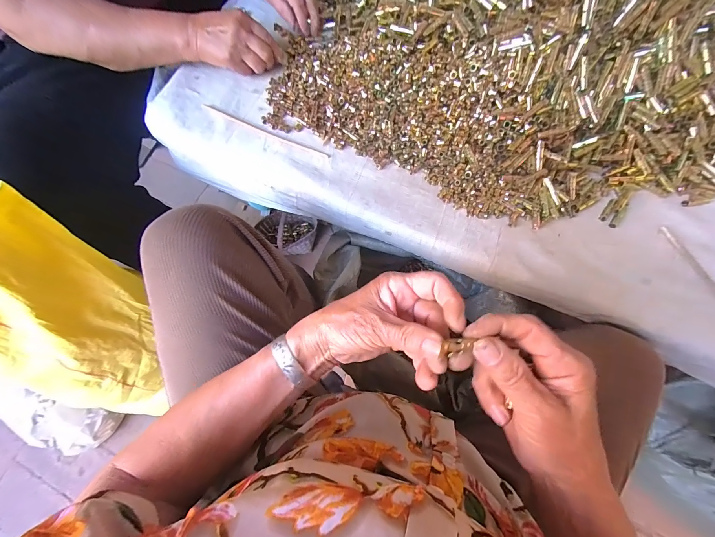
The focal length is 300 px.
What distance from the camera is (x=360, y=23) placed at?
50.8cm

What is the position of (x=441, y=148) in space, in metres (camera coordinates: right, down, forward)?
(0.121, -0.173, 0.439)

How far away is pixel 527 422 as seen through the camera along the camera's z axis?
0.20m

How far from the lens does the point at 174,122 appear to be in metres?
0.47

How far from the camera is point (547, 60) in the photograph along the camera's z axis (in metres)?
0.41

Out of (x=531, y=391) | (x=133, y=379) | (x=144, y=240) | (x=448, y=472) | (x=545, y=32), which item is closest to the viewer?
(x=531, y=391)

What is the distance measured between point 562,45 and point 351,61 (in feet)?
0.97

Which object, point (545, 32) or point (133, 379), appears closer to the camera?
point (545, 32)

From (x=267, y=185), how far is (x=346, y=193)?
0.12m

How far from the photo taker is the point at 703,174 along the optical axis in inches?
17.10

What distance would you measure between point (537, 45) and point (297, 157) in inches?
14.27

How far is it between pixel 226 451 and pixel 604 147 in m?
0.59

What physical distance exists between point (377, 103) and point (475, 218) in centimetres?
22.3

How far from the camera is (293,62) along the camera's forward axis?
511 millimetres

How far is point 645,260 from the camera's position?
15.63 inches

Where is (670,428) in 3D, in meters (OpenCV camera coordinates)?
(0.624, 0.319, 0.607)

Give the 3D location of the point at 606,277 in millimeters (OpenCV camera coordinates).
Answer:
(317, 12, 387)

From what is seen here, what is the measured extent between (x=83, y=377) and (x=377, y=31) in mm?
701

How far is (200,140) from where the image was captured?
46.7 cm

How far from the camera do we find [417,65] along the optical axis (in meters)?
0.44

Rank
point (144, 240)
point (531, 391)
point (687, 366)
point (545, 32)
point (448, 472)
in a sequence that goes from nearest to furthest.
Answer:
point (531, 391) < point (448, 472) < point (144, 240) < point (687, 366) < point (545, 32)

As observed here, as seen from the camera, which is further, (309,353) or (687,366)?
(687,366)

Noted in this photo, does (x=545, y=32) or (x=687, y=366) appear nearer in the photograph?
(x=687, y=366)
